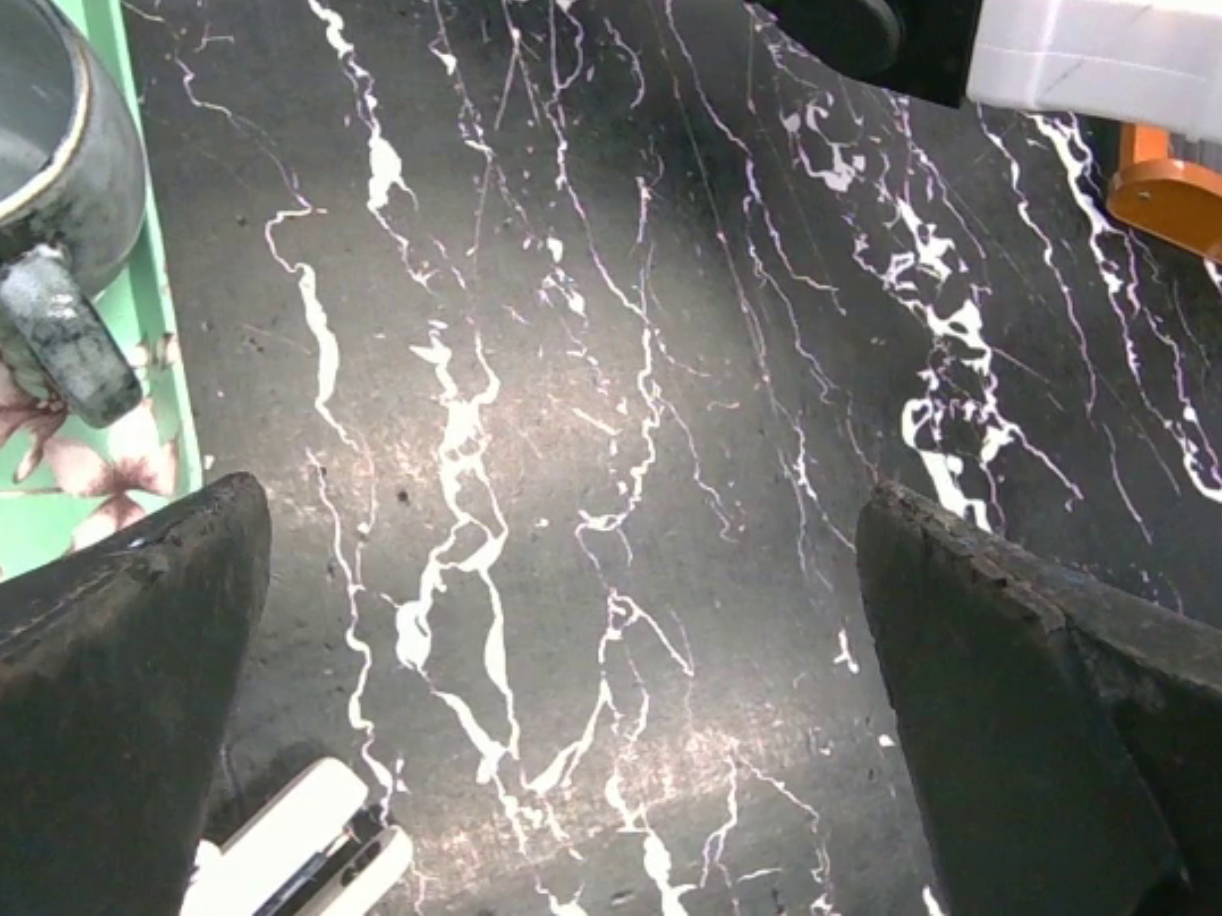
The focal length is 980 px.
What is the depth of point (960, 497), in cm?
39.4
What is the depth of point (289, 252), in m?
0.335
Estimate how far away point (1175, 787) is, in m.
0.070
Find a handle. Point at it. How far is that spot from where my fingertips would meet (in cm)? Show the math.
Where the fingertips would meet: at (560, 498), depth ≈ 14.9 cm
Handle: at (37, 291), depth ≈ 23.1 cm
Ahead = object depth − fingertip depth = 23.1 − 14.9 = 8.2 cm
Right of the fingertips ≈ -12.5 cm
Down from the fingertips ≈ -3.9 cm
Distance = √(ahead² + right² + down²) = √(8.2² + (-12.5)² + (-3.9)²) = 15.4 cm
